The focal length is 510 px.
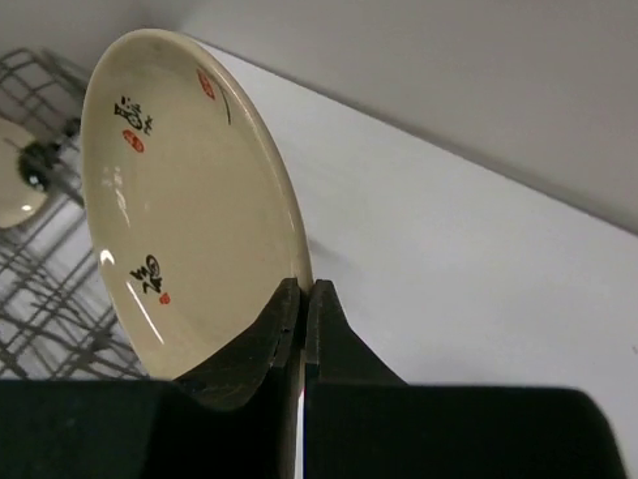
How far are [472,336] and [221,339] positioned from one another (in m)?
0.34

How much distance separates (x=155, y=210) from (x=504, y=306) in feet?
1.23

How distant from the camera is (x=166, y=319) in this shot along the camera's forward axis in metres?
0.23

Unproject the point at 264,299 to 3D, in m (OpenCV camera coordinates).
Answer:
(-0.019, 0.021, 0.183)

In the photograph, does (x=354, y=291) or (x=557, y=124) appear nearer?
(x=557, y=124)

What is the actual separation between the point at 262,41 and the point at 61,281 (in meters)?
0.41

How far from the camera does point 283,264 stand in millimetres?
168

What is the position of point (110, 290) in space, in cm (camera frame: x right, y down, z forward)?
(-9.7, 2.4, 24.1)

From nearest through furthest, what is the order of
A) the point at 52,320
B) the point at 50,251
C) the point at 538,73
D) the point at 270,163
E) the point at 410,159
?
the point at 270,163
the point at 538,73
the point at 410,159
the point at 52,320
the point at 50,251

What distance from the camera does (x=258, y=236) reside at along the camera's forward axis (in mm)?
176

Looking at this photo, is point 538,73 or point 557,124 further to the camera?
point 557,124

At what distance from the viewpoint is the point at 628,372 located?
431 millimetres

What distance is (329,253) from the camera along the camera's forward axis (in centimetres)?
56.9

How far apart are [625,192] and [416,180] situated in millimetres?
209

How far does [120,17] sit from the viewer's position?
824 mm

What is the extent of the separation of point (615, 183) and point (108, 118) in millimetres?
429

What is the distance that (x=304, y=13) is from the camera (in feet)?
1.79

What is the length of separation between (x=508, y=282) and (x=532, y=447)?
19.53 inches

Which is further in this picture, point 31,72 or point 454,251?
point 31,72

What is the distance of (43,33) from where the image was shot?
751mm

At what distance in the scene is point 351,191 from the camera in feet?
1.96

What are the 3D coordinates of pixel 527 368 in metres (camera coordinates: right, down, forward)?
(0.187, 0.116, 0.457)

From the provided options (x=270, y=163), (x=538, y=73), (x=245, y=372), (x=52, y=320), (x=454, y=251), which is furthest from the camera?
(x=52, y=320)
